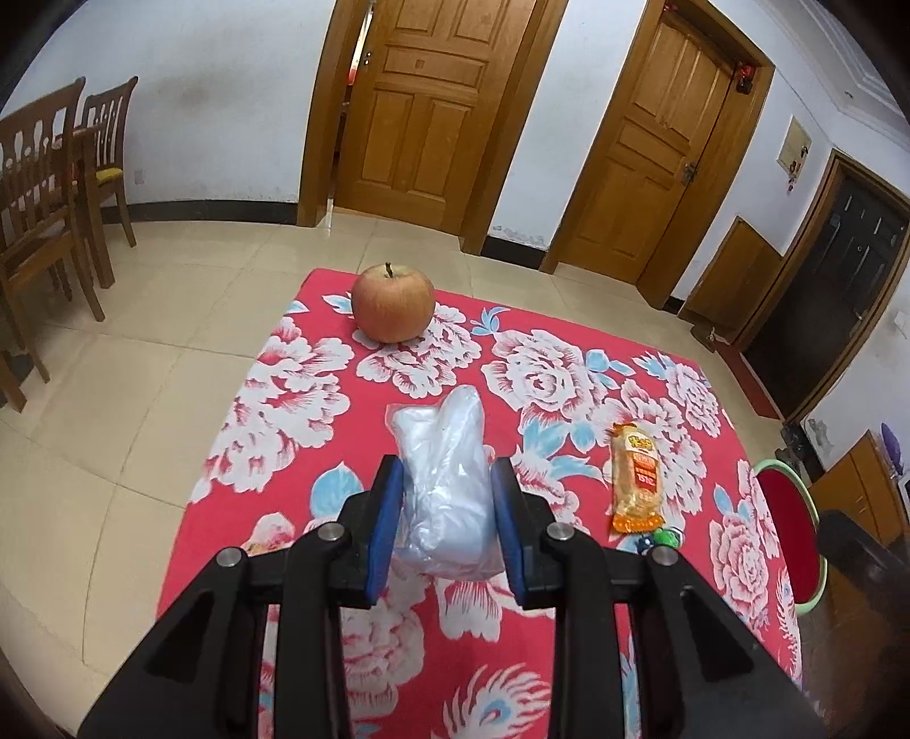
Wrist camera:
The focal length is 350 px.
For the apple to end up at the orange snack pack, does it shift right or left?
Right.

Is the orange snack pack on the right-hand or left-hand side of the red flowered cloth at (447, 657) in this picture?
Right.

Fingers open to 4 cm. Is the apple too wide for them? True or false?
True.

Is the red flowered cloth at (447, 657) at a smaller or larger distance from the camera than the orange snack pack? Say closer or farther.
Closer.

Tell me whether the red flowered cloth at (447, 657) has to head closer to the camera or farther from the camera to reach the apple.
Farther.

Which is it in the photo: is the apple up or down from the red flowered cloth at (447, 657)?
Up.

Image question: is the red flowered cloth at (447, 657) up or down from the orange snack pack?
Down.

